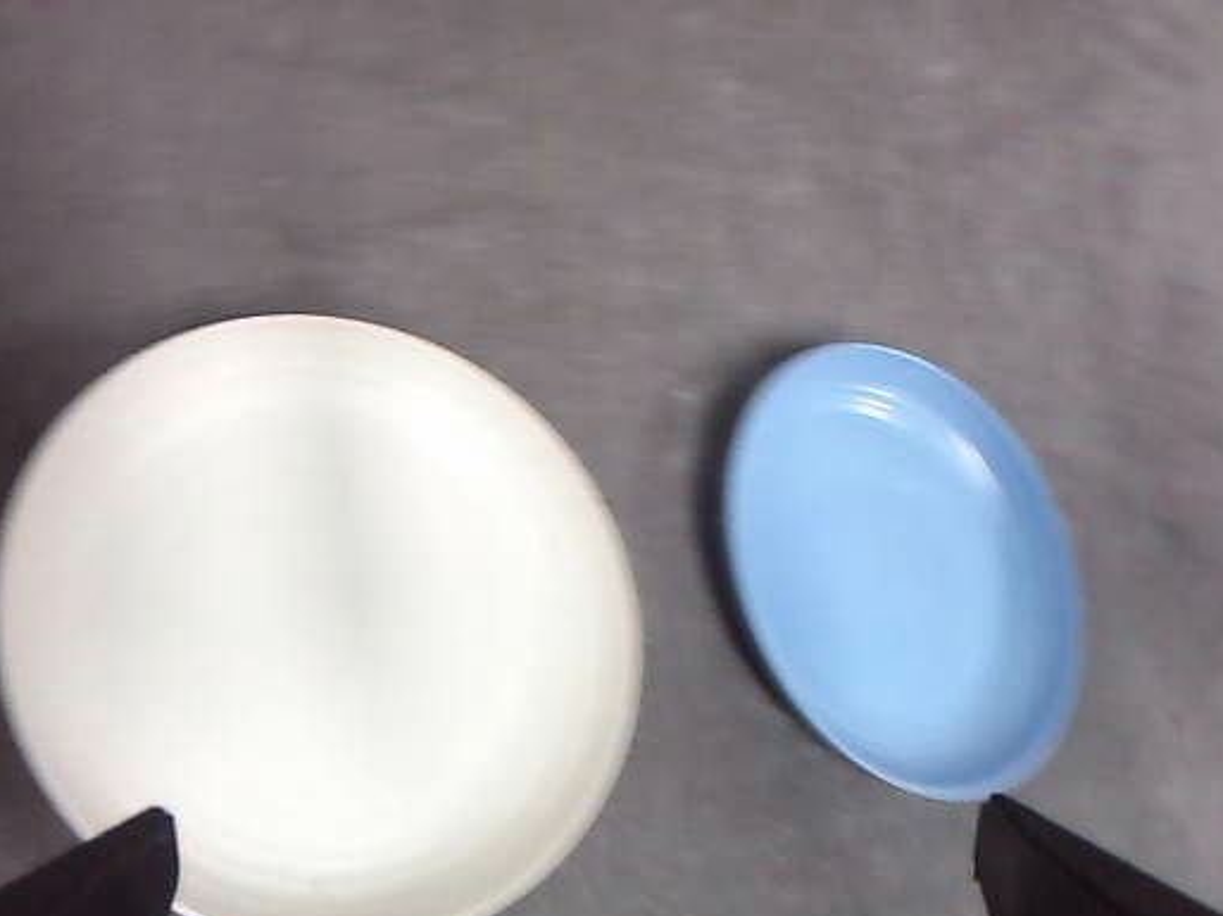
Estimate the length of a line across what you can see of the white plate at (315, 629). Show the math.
Real size ≈ 20.7 cm
Edge pixels: (50, 430), (583, 830)
Size in pixels = √((583 - 50)² + (830 - 430)²) = 666 px
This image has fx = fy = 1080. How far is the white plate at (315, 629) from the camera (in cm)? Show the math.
Depth = focal length · real size / size in pixels = 1080 · 20.7 / 666 = 33.6 cm
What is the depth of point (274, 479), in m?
0.363
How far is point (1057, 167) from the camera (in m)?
0.649
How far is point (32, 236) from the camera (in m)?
0.346
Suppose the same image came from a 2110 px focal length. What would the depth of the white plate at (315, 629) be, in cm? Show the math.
Depth = focal length · real size / size in pixels = 2110 · 20.7 / 666 = 65.6 cm
